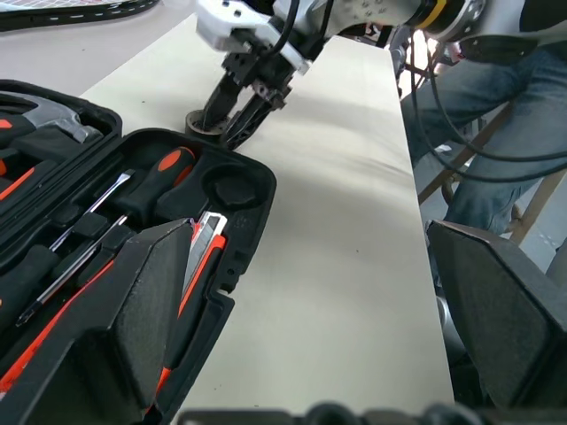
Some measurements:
What's the depth of the screwdriver handle at (157, 177) in this frame? [centimetres]
Answer:
26.6 centimeters
Is point (2, 137) nearer than 40 centimeters to the camera or not?
Answer:
yes
distance camera the tape roll at (200, 123)
[centimetres]
Answer:
34.0 centimeters
From the viewpoint of this shot, is point (202, 107) under 52 centimeters away?
Answer:
yes
